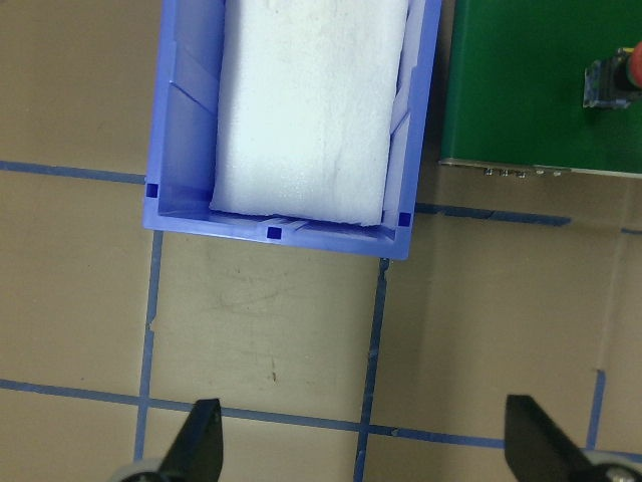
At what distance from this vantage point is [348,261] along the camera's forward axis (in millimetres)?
487

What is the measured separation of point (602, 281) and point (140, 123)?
50.7 cm

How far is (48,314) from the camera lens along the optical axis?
1.649 feet

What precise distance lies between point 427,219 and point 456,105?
0.12 m

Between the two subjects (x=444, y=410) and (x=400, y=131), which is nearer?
(x=400, y=131)

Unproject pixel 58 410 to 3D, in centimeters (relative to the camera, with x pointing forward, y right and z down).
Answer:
(51.0, -29.4, 18.8)

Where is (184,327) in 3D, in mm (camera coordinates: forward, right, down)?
(499, -152, 94)

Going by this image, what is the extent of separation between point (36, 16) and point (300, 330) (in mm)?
429

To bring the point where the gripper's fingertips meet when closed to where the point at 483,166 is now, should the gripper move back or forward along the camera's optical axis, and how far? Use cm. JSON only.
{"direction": "forward", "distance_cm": 24.8}

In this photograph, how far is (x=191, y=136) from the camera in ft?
1.30

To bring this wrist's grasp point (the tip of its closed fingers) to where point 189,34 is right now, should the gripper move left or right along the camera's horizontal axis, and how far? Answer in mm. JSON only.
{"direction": "left", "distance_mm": 119}

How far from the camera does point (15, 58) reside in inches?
19.07

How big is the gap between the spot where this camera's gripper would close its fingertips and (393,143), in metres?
0.31

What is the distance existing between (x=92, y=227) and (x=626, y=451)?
0.62 m

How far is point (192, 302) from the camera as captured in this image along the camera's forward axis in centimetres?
49.6

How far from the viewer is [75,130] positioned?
19.19 inches

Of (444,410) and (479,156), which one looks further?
(444,410)

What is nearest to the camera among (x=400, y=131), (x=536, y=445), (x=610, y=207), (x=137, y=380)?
(x=536, y=445)

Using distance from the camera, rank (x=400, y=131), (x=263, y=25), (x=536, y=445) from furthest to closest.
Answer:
(x=263, y=25) > (x=400, y=131) > (x=536, y=445)

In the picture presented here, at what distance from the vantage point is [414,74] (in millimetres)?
341

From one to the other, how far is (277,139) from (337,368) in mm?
246

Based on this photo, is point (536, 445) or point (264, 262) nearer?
point (536, 445)

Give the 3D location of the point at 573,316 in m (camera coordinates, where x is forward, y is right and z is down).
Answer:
(0.483, 0.258, 0.080)

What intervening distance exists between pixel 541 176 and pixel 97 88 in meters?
0.47

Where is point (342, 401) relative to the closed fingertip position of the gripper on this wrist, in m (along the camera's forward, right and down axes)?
(0.338, 0.007, 0.114)

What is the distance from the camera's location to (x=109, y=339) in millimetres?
502

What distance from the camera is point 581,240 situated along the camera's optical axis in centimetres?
47.7
